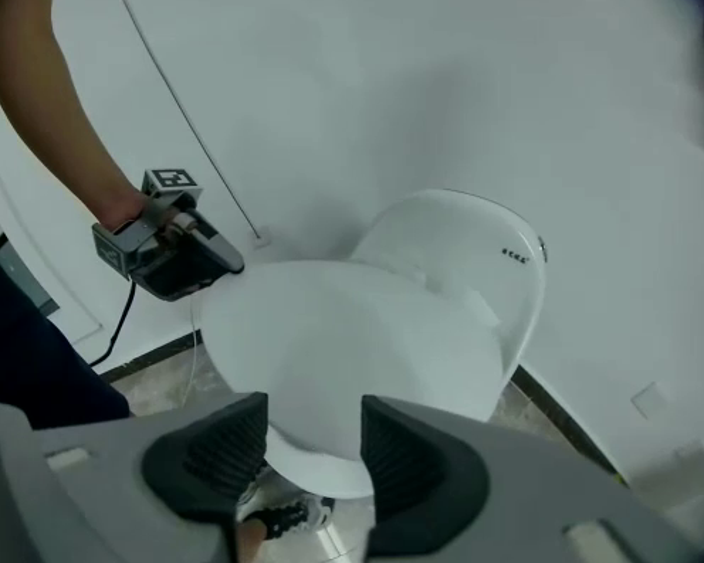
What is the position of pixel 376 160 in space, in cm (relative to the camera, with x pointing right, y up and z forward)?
(12.9, 56.0, 94.1)

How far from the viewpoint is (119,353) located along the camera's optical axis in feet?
2.238

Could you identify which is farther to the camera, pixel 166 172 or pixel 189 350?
pixel 189 350

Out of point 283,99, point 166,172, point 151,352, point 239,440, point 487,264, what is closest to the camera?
point 239,440

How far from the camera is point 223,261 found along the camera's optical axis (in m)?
0.226

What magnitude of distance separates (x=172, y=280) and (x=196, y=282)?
1.21 inches

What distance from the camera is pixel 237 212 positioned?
2.477 feet

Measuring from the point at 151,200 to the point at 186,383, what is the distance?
0.944 metres

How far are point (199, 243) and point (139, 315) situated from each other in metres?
0.941

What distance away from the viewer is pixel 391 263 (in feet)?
1.710

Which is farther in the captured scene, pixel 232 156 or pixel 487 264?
pixel 232 156

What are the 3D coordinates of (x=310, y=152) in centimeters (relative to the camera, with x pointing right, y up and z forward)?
(-15.6, 53.1, 79.3)

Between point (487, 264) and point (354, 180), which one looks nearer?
point (487, 264)

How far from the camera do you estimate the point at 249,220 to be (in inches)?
31.38

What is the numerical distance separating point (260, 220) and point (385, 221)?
1.865 feet

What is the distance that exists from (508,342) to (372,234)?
1.198 ft

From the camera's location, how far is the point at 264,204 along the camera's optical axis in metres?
0.803

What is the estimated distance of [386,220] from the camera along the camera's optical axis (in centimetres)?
50.4

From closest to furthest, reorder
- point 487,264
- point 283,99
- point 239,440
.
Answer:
point 239,440 < point 487,264 < point 283,99

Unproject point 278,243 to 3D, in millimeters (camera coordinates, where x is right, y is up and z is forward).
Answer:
(-327, 177, 923)

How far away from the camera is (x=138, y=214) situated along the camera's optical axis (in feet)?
0.532

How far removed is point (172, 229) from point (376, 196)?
998mm

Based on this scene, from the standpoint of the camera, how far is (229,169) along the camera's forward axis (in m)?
0.657
